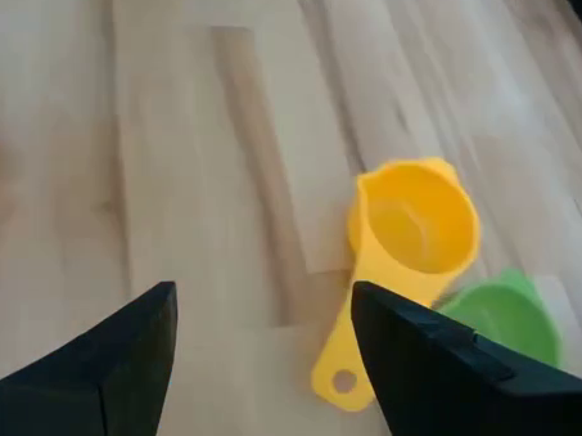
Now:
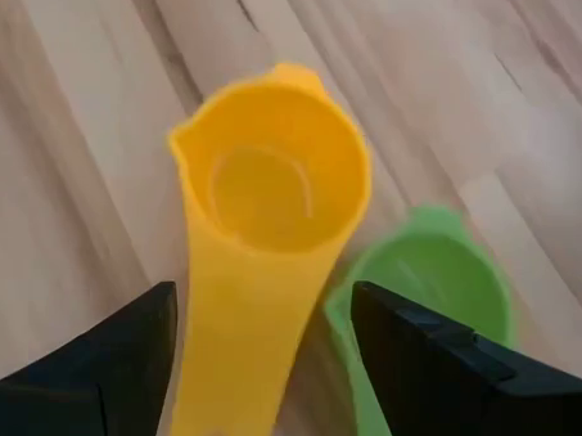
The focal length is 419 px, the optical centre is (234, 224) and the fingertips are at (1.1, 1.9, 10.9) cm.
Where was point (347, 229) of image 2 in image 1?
[456, 269]
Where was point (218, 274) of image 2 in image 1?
[376, 270]
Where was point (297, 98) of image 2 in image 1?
[436, 178]
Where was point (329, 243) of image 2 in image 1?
[442, 275]
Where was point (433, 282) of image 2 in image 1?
[505, 326]
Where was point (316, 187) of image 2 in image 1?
[434, 242]
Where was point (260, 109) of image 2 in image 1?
[410, 180]
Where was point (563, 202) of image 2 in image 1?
out of view
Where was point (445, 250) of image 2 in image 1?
[515, 302]
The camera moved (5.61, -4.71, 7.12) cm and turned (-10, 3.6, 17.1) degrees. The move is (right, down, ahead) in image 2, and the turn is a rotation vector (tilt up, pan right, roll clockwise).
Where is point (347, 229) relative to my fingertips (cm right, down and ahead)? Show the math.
In image 1: (456, 269)
Lens distortion: small
Without the rotation = (456, 269) rotated by (10, -3.6, -17.1) degrees = (418, 134)
Parallax in y = 134 - 229 = -95 px
Pixels from centre = 134 - 224 = -90 px
Depth = (focal length * move down - pixels from centre * move ahead) / parallax = (419 * (-4.71) - (-90) * 7.12) / (-95) = (-1973.49 - (-640.8)) / (-95) = -1332.69 / (-95) = 14.0 cm
Right of the camera = (x - centre x) * depth / focal length = (347 - 234) * 14.0 / 419 = 3.8 cm
Down from the camera = (y - centre y) * depth / focal length = (229 - 224) * 14.0 / 419 = 0.2 cm
Offset = (right, down, depth) - fingertips = (3.8, 0.2, 14.0) - (1.1, 1.9, 10.9) = (2.7, -1.7, 3.1) cm
Is that point where the fingertips would close? no
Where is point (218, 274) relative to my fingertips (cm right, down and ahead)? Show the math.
In image 1: (376, 270)
Lens distortion: small
Without the rotation = (376, 270) rotated by (10, -3.6, -17.1) degrees = (344, 158)
Parallax in x = 344 - 218 = 126 px
Pixels from centre = 344 - 234 = 110 px
Depth = (focal length * move right - pixels from centre * move ahead) / parallax = (419 * 5.61 - 110 * 7.12) / 126 = (2350.59 - 783.2) / 126 = 1567.39 / 126 = 12.4 cm
Right of the camera = (x - centre x) * depth / focal length = (218 - 234) * 12.4 / 419 = -0.5 cm
Down from the camera = (y - centre y) * depth / focal length = (274 - 224) * 12.4 / 419 = 1.5 cm
Offset = (right, down, depth) - fingertips = (-0.5, 1.5, 12.4) - (1.1, 1.9, 10.9) = (-1.6, -0.4, 1.5) cm
Is that point where the fingertips would close? no
